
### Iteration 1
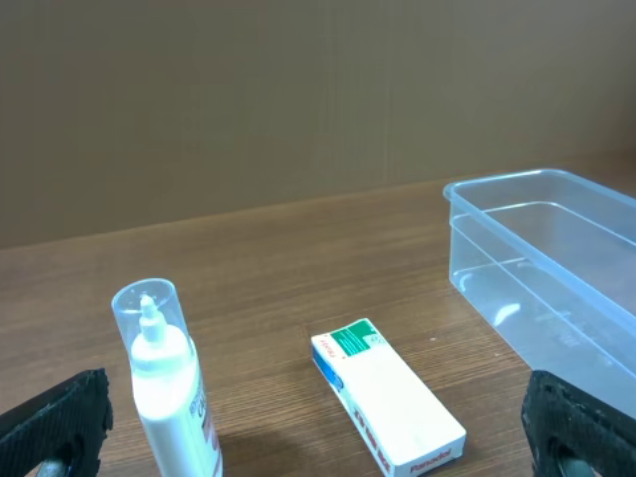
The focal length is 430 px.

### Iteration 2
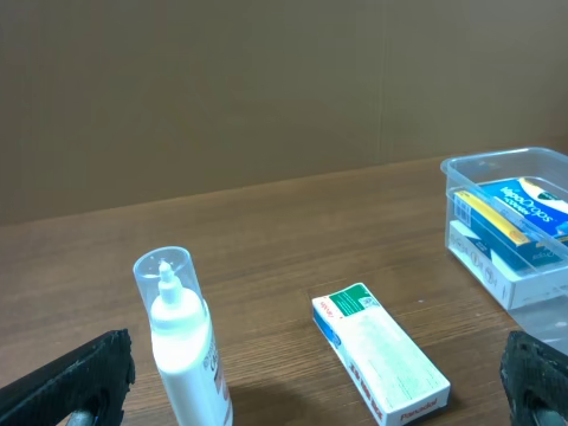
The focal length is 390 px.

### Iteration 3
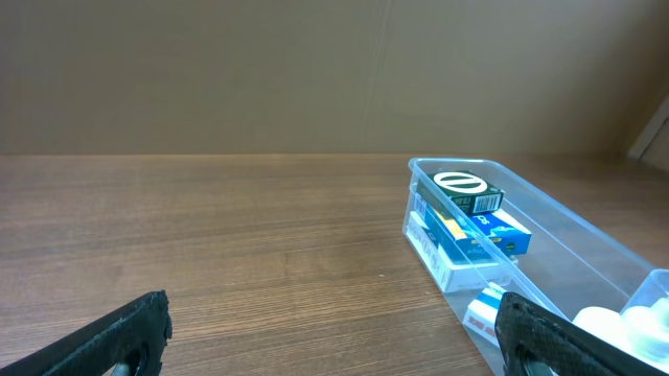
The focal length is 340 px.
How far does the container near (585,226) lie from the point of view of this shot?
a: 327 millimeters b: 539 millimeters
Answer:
a
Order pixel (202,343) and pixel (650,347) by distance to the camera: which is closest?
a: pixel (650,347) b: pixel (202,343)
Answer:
a
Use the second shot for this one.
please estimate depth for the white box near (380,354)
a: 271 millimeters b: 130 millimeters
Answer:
a
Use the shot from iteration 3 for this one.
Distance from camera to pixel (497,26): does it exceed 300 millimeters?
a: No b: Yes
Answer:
b
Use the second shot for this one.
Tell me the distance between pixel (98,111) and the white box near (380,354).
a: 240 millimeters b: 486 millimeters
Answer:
b
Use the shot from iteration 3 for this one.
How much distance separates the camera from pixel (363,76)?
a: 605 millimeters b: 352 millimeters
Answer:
a
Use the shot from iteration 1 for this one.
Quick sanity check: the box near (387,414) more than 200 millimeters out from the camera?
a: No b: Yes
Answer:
b
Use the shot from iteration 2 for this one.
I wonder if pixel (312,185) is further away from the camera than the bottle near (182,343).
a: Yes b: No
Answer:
a
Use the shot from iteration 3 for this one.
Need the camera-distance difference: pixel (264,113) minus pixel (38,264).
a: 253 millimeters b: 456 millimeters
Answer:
a
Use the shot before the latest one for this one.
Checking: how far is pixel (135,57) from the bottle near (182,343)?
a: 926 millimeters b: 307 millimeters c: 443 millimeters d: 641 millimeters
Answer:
c
